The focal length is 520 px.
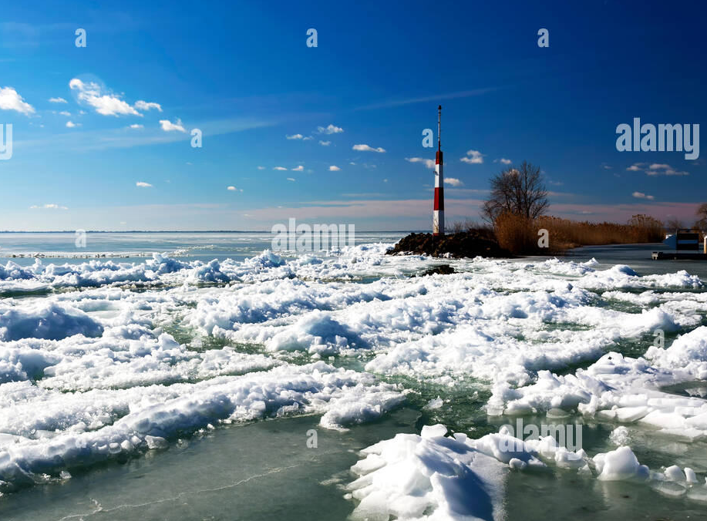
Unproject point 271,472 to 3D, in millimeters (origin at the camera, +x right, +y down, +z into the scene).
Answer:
(-531, 1375, 3295)

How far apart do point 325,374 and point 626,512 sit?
123 inches

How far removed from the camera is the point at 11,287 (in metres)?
14.7

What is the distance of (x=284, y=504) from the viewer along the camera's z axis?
2.86 meters

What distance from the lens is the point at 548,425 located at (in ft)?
13.9

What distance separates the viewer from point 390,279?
659 inches

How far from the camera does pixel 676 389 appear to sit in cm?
523

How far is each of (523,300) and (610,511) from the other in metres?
7.31

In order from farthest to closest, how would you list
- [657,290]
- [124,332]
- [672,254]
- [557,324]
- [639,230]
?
[639,230] > [672,254] > [657,290] > [557,324] > [124,332]

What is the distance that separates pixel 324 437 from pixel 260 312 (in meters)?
5.29

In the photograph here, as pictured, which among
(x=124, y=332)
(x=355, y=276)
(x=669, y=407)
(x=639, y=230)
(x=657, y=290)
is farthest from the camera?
(x=639, y=230)

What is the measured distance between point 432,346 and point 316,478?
3.79 meters

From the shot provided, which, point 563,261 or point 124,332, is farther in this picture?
point 563,261

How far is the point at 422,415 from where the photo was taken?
4484 millimetres

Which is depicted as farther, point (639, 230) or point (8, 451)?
point (639, 230)

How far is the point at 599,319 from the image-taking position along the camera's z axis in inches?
358

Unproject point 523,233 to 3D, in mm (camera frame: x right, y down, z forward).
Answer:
(9577, -1512, 30426)

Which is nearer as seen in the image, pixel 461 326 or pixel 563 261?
pixel 461 326

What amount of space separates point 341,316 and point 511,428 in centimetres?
513

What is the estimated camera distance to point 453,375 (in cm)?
570

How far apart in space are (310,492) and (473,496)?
92 centimetres

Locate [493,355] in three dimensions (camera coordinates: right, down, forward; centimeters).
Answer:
(163, 112, 623)

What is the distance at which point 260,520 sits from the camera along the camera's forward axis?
8.78 ft
